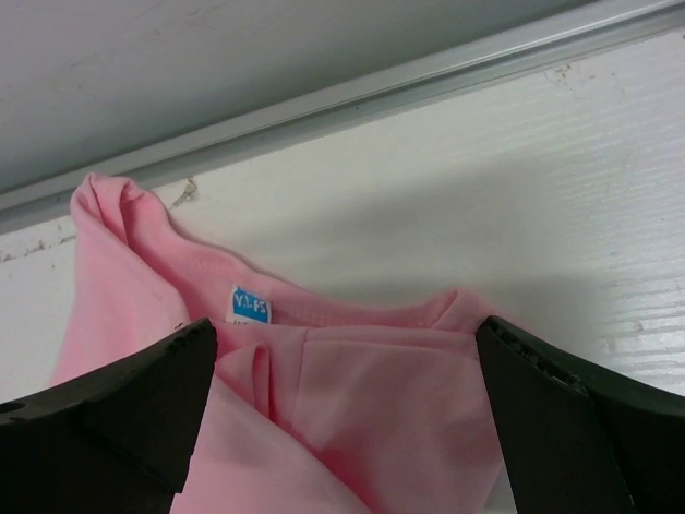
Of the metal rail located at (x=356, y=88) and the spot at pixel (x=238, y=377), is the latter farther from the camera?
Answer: No
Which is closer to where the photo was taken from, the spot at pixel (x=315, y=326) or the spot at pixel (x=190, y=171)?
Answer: spot at pixel (x=315, y=326)
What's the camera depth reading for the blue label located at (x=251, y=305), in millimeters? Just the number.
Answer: 186
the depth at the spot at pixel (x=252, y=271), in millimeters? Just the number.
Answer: 192
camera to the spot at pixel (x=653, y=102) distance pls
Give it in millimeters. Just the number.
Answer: 140
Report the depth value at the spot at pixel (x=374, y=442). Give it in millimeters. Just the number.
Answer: 157
